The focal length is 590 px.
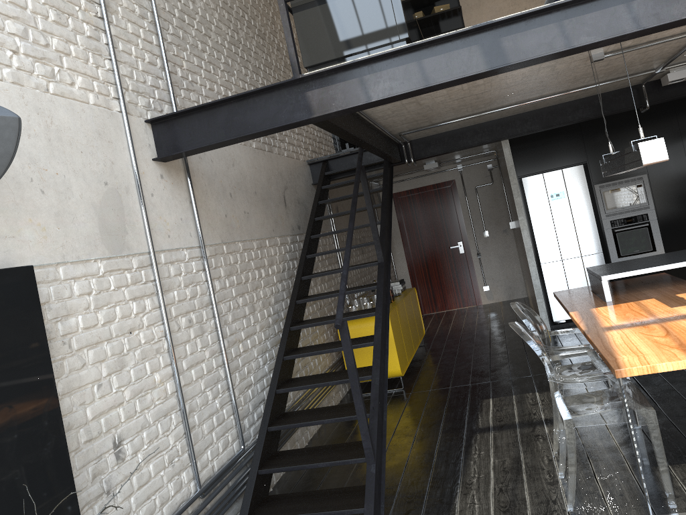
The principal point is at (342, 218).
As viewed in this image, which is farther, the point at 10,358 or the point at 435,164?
the point at 435,164

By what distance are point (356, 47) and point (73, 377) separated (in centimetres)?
215

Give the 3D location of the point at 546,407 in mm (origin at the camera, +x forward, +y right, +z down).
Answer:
(4546, 1564, 1444)

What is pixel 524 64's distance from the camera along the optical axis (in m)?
3.03

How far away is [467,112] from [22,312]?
13.6 feet

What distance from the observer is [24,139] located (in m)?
2.51

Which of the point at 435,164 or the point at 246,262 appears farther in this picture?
the point at 435,164

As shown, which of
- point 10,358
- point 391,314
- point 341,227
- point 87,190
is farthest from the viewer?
point 341,227

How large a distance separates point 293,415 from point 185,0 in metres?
3.06

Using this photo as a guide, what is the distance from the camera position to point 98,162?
9.75 feet

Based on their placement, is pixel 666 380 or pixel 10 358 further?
pixel 666 380

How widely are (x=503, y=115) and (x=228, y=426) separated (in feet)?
13.3

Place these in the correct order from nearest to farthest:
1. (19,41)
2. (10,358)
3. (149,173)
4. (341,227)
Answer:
1. (10,358)
2. (19,41)
3. (149,173)
4. (341,227)

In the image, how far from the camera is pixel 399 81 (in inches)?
125

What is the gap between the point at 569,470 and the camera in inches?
117

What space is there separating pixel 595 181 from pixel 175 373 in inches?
221

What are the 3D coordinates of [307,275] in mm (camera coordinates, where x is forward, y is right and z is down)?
(4891, -290, 470)

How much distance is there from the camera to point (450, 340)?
7.77 metres

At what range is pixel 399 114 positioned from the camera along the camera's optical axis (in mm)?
4806

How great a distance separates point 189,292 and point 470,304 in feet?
24.7

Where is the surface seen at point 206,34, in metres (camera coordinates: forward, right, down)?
(4.64, -1.07, -1.44)

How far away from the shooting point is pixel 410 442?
14.5 ft

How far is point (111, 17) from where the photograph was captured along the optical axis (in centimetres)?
337
